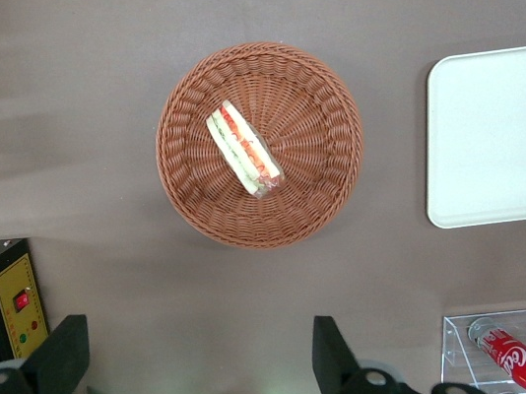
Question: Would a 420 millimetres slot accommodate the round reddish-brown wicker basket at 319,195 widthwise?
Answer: Yes.

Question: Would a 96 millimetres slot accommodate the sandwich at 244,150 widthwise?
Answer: Yes.

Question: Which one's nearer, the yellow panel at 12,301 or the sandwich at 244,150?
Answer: The sandwich.

